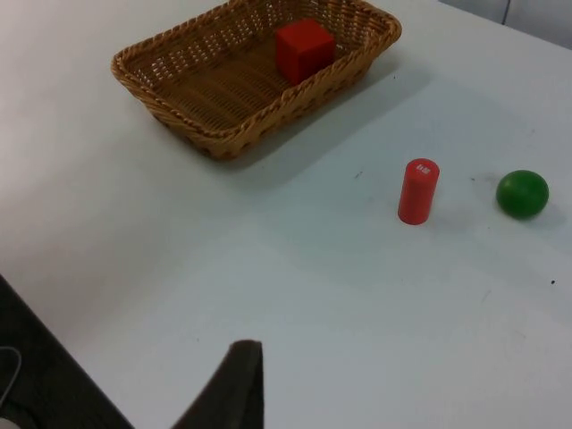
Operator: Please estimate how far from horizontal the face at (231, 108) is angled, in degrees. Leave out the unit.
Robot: 1
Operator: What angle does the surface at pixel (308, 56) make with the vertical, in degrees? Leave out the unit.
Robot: 1
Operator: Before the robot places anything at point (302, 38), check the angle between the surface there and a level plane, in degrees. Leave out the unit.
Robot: 2
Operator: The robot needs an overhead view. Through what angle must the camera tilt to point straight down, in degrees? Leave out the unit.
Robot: 42
